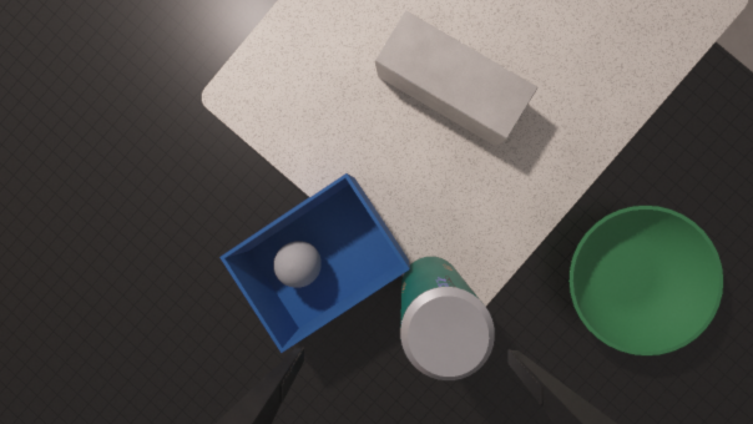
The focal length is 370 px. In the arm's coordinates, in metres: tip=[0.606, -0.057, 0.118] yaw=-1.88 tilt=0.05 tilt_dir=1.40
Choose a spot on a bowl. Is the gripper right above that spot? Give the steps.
Bowl: pixel (646, 279)
Where the gripper would land: (405, 320)
Gap right in the image ≈ 0.215 m
Gap up in the image ≈ 0.001 m
Image right, in the arm's axes = (cos(yaw), sin(yaw)) = (cos(-1.88), sin(-1.88)) = (-0.304, -0.953)
Image up, in the arm's axes = (-sin(yaw), cos(yaw)) = (0.953, -0.304)
Move = gap right × image right + gap up × image up = 0.215 × (-0.304, -0.953) + 0.001 × (0.953, -0.304) = (-0.064, -0.205) m
Target = tip + move = (0.606, -0.057) + (-0.064, -0.205) = (0.542, -0.262) m
Distance to move = √((-0.064)² + (-0.205)²) = 0.215 m
Lined up (within 0.02 m)? 0.215 ≥ 0.02, so no
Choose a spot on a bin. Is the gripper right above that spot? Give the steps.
Bin: pixel (340, 253)
Where the gripper would land: (405, 320)
Gap right in the image ≈ -0.060 m
Gap up in the image ≈ 0.020 m
Image right, in the arm's axes = (cos(yaw), sin(yaw)) = (cos(-1.88), sin(-1.88)) = (-0.304, -0.953)
Image up, in the arm's axes = (-sin(yaw), cos(yaw)) = (0.953, -0.304)
Move = gap right × image right + gap up × image up = -0.060 × (-0.304, -0.953) + 0.020 × (0.953, -0.304) = (0.037, 0.051) m
Target = tip + move = (0.606, -0.057) + (0.037, 0.051) = (0.643, -0.006) m
Distance to move = √(0.037² + 0.051²) = 0.063 m
Lined up (within 0.02 m)? 0.063 ≥ 0.02, so no
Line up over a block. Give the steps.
Block: pixel (453, 79)
Where the gripper would land: (405, 320)
Gap right in the image ≈ 0.037 m
Gap up in the image ≈ 0.168 m
Image right, in the arm's axes = (cos(yaw), sin(yaw)) = (cos(-1.88), sin(-1.88)) = (-0.304, -0.953)
Image up, in the arm's axes = (-sin(yaw), cos(yaw)) = (0.953, -0.304)
Move = gap right × image right + gap up × image up = 0.037 × (-0.304, -0.953) + 0.168 × (0.953, -0.304) = (0.149, -0.086) m
Target = tip + move = (0.606, -0.057) + (0.149, -0.086) = (0.755, -0.143) m
Distance to move = √(0.149² + (-0.086)²) = 0.172 m
Lined up already (within 0.02 m)? 0.172 ≥ 0.02, so no
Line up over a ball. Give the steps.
Ball: pixel (297, 265)
Where the gripper would land: (405, 320)
Gap right in the image ≈ -0.089 m
Gap up in the image ≈ 0.016 m
Image right, in the arm's axes = (cos(yaw), sin(yaw)) = (cos(-1.88), sin(-1.88)) = (-0.304, -0.953)
Image up, in the arm's axes = (-sin(yaw), cos(yaw)) = (0.953, -0.304)
Move = gap right × image right + gap up × image up = -0.089 × (-0.304, -0.953) + 0.016 × (0.953, -0.304) = (0.042, 0.080) m
Target = tip + move = (0.606, -0.057) + (0.042, 0.080) = (0.648, 0.023) m
Distance to move = √(0.042² + 0.080²) = 0.090 m
Lined up already (within 0.02 m)? 0.090 ≥ 0.02, so no
